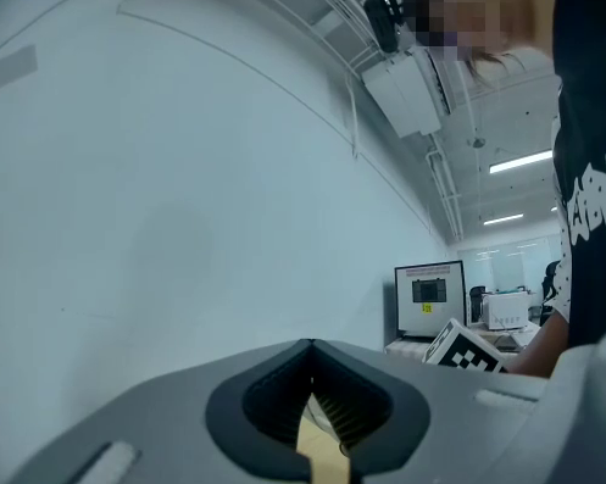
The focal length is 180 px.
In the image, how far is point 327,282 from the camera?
81.2 cm

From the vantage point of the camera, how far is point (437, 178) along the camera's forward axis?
7.901ft

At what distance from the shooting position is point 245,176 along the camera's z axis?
62.8cm

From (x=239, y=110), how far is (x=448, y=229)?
6482 mm

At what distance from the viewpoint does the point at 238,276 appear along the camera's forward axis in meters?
0.55

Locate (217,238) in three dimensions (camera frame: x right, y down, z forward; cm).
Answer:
(-25.4, -1.2, 52.3)

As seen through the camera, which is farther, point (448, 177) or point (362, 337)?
point (448, 177)

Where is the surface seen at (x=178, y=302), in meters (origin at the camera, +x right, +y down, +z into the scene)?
(-0.324, 0.155, 0.414)

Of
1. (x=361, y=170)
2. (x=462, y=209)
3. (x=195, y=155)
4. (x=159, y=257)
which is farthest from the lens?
(x=462, y=209)

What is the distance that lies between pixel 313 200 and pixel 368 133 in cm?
136.1

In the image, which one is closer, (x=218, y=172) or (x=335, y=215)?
(x=218, y=172)

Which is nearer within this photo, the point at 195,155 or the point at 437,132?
the point at 195,155

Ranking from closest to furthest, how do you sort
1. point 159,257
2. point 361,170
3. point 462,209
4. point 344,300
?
point 159,257 → point 344,300 → point 361,170 → point 462,209

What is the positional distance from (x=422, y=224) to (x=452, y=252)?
417.8cm

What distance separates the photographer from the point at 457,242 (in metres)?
5.20

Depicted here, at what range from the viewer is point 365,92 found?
165.4 centimetres

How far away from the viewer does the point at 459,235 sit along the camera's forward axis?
15.580ft

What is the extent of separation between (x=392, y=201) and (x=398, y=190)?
371 mm

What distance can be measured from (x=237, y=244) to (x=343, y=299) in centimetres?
57.7

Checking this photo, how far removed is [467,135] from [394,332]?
11.682ft

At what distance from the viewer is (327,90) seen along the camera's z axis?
1.23 m

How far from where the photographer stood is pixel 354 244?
1025 mm

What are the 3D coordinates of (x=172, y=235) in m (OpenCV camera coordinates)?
(-0.348, -0.019, 0.437)
